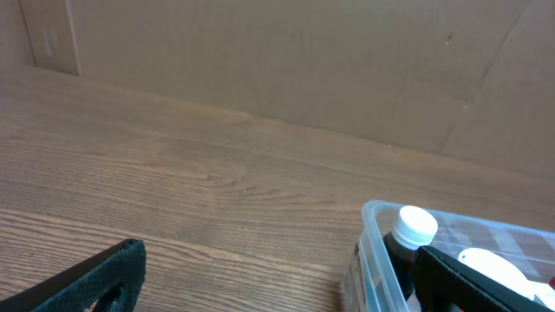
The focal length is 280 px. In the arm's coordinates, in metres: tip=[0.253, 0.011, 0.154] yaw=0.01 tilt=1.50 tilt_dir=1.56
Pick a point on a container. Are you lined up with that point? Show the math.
Container: at (523, 243)
Going straight down, the gripper lands: below the image
Error right in the image: about 0.261 m
Error up in the image: about 0.126 m
Image right, in the arm's axes = (cos(yaw), sin(yaw)) = (cos(0.01), sin(0.01)) = (1.000, 0.010)
Image up, in the arm's axes = (-sin(yaw), cos(yaw)) = (-0.010, 1.000)
Move = error right * image right + error up * image up = 0.261 * (1.000, 0.010) + 0.126 * (-0.010, 1.000) = (0.260, 0.129) m
Target = tip + move = (0.253, 0.011) + (0.260, 0.129) = (0.513, 0.140) m
Distance to move = sqrt(0.260^2 + 0.129^2) = 0.290 m
Lined up (within 0.02 m)? 0.290 >= 0.02, so no
